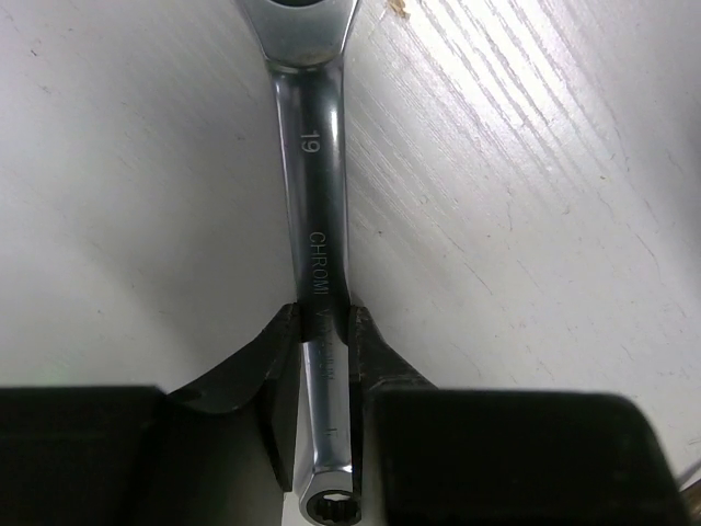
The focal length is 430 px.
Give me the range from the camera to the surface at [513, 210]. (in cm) Somewhere near 13.0cm.
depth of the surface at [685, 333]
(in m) 0.148m, roughly.
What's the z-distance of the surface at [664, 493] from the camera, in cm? I'd estimate 3.0cm.
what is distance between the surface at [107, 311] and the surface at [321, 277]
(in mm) Close to 80mm.
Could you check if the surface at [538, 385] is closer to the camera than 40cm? yes
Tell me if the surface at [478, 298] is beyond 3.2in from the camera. yes
